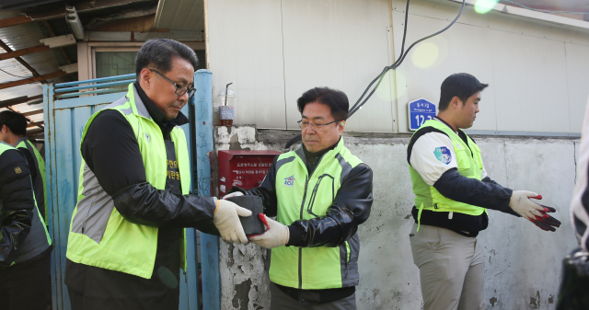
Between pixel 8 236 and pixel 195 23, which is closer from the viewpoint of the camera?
pixel 8 236

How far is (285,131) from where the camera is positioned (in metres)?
3.39

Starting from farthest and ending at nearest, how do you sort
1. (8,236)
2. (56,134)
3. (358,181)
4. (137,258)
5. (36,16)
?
1. (36,16)
2. (56,134)
3. (8,236)
4. (358,181)
5. (137,258)

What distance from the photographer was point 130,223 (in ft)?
5.65

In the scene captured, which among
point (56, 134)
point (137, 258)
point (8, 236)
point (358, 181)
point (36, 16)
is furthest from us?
point (36, 16)

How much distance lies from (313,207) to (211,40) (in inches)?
74.9

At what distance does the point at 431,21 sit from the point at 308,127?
2828 millimetres

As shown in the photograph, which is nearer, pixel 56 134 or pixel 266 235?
pixel 266 235

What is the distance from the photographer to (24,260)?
108 inches

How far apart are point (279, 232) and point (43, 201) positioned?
9.22 ft

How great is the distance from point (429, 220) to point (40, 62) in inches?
260

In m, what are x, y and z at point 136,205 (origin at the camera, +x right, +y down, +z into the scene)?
(-0.67, 0.21, 1.60)

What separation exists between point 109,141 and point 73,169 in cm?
202

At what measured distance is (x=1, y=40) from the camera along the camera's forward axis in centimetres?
494

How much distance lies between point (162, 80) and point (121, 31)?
3.84 m

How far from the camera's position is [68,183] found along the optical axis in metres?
3.30

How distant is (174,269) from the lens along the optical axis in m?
1.93

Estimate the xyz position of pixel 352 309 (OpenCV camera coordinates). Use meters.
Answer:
(0.32, 0.85, 2.07)

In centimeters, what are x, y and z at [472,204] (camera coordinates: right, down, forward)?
(117, 33, 248)

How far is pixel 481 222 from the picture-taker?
8.89 ft

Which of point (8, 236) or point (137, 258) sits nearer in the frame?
point (137, 258)

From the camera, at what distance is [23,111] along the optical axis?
982 centimetres

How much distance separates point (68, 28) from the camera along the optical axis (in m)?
5.17
